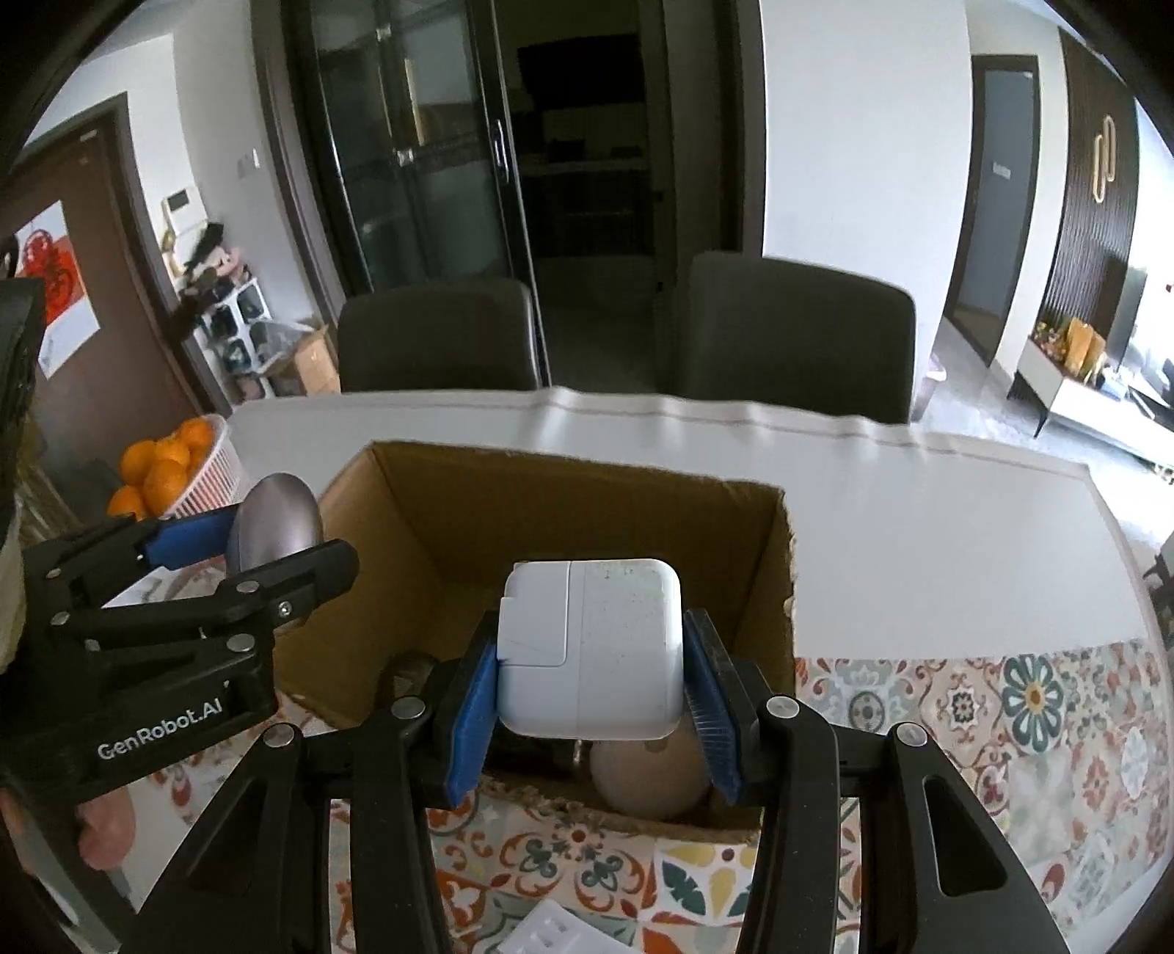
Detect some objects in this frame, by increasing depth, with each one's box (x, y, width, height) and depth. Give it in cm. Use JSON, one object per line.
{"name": "white round object", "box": [589, 712, 121, 108], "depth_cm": 20.8}
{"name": "brown cardboard box", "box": [274, 443, 519, 285], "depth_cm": 29.6}
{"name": "white plastic basket", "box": [164, 414, 78, 103], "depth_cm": 43.8}
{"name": "dark chair", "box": [338, 278, 204, 115], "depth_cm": 56.4}
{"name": "dark chair", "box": [676, 252, 240, 171], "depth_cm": 57.4}
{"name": "brown cardboard box", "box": [294, 329, 46, 66], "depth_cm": 153.3}

